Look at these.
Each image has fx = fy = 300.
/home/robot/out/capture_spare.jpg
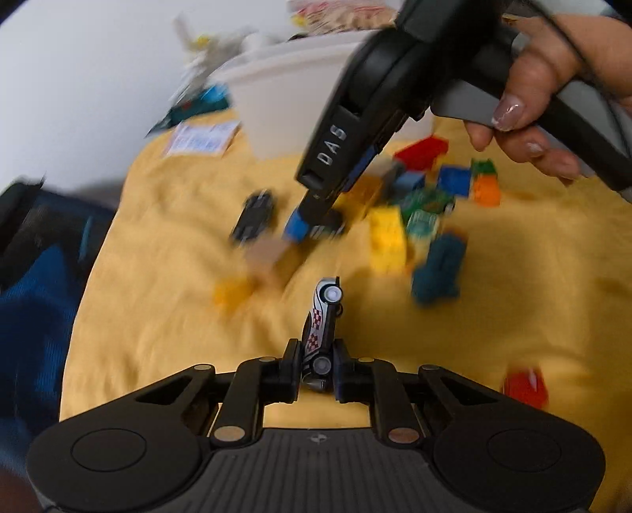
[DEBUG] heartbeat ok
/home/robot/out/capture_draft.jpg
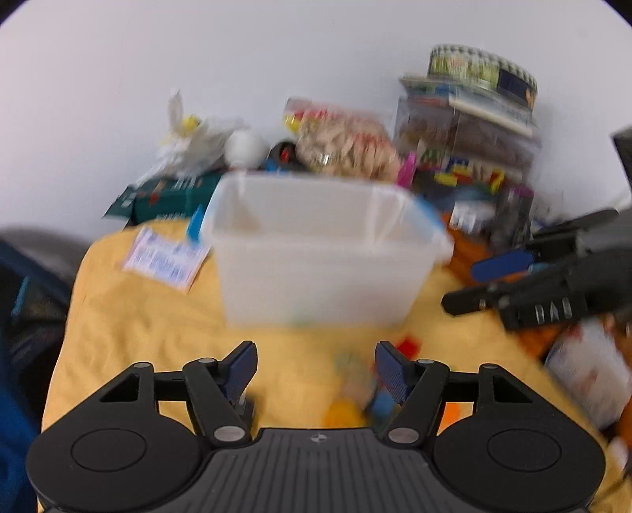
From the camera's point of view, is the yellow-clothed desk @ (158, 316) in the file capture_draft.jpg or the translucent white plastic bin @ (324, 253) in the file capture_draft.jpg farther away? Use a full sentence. Given the translucent white plastic bin @ (324, 253) in the file capture_draft.jpg and the yellow-clothed desk @ (158, 316) in the file capture_draft.jpg, the farther one from the lens is the yellow-clothed desk.
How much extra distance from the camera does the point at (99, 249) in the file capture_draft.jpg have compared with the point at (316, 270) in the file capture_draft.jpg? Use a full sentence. Relative to the point at (316, 270) in the file capture_draft.jpg, the point at (99, 249) in the file capture_draft.jpg is further back by 7.5 cm.
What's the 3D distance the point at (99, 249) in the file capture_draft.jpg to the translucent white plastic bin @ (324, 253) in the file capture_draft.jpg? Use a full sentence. The distance of the point at (99, 249) in the file capture_draft.jpg from the translucent white plastic bin @ (324, 253) in the file capture_draft.jpg is about 36.3 cm.
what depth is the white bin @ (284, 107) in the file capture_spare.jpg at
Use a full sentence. Looking through the camera, the white bin @ (284, 107) in the file capture_spare.jpg is about 29.2 cm away.
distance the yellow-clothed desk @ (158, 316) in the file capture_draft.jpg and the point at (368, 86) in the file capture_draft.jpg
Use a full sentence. The yellow-clothed desk @ (158, 316) in the file capture_draft.jpg and the point at (368, 86) in the file capture_draft.jpg are 67.8 cm apart.
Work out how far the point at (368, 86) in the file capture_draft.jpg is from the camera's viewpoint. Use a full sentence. The range from the camera to the point at (368, 86) in the file capture_draft.jpg is 60.6 cm.
